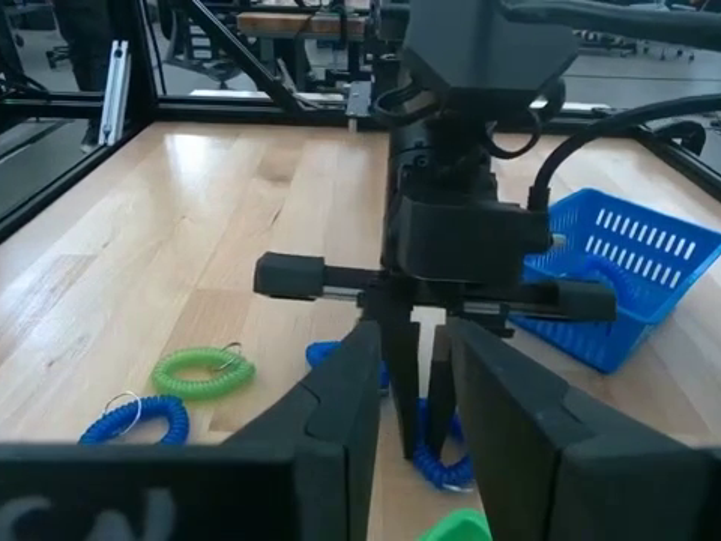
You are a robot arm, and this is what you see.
From where this photo was taken, how far away is pixel (478, 305)?
1. 53.3 centimeters
2. 110.9 centimeters
3. 25.6 centimeters
4. 230.7 centimeters
3. 25.6 centimeters
What's the range from the camera to pixel (521, 514)?
1. 14.7 centimeters
2. 3.4 centimeters
3. 1.7 centimeters
4. 7.1 centimeters
4. 7.1 centimeters
How far is pixel (179, 361) from me, looking through this camera?
1. 232.6 centimeters
2. 118.5 centimeters
3. 60.3 centimeters
4. 30.7 centimeters
4. 30.7 centimeters
Of pixel (217, 426) and pixel (147, 334), which sits deeper in the scene?
1. pixel (147, 334)
2. pixel (217, 426)
1. pixel (147, 334)
What's the z-distance of pixel (696, 435) from the camera?
1. 290.3 centimeters
2. 60.7 centimeters
3. 27.8 centimeters
4. 132.8 centimeters
3. 27.8 centimeters
Measure how far pixel (147, 334) and pixel (478, 305) are from each other.
1. 73.6 centimeters
2. 40.6 centimeters
3. 12.4 centimeters
4. 22.4 centimeters
4. 22.4 centimeters
